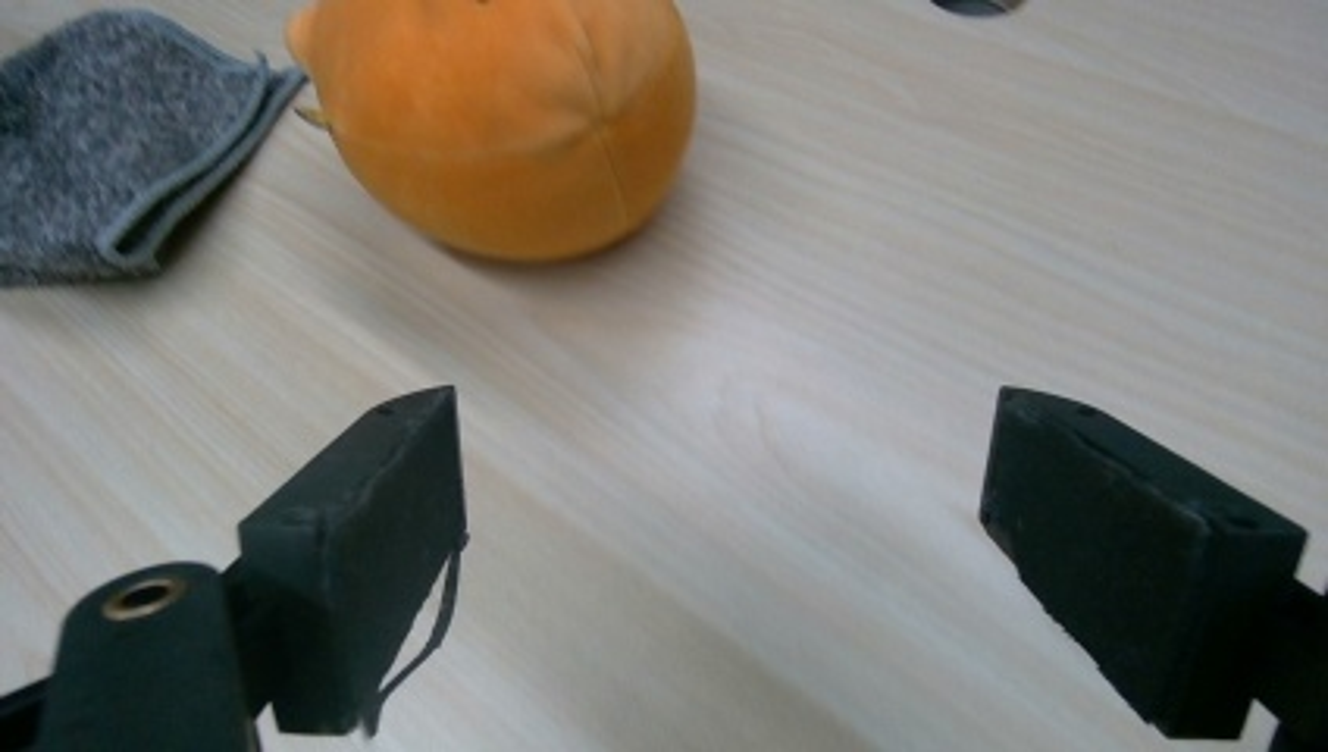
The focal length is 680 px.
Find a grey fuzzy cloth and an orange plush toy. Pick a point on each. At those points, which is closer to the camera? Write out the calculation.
Grey fuzzy cloth: pixel (139, 114), depth ~ 28.5 cm
Orange plush toy: pixel (508, 104), depth ~ 19.1 cm
Depths: 19.1 < 28.5
Closer: orange plush toy
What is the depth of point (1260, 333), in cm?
22.7
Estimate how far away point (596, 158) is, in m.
0.203
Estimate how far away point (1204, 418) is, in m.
0.213
